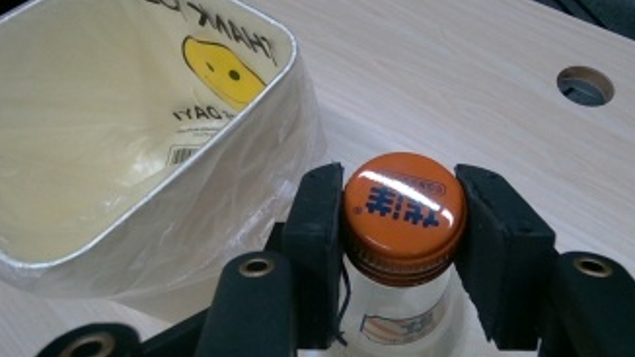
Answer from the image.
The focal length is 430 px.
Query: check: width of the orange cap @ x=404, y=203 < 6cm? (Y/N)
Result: Y
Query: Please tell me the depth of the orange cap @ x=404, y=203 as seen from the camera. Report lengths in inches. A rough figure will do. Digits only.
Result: 4
